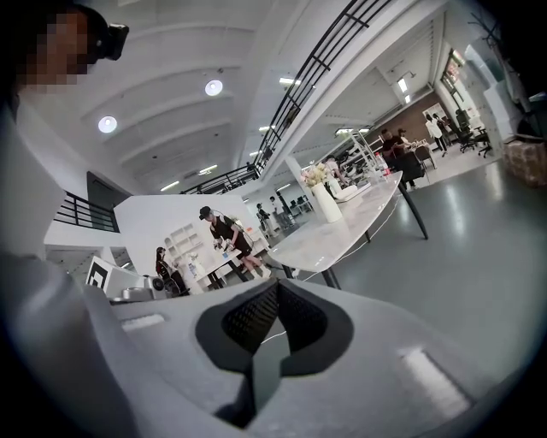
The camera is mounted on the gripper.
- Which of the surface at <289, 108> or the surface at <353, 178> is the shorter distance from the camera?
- the surface at <353, 178>
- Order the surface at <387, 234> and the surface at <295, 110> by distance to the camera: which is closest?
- the surface at <387, 234>
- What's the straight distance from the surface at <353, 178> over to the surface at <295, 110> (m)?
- roughly 2.55 meters
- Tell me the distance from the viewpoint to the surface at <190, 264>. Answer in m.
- roughly 1.37 meters
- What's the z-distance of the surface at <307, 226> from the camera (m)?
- roughly 1.01 meters
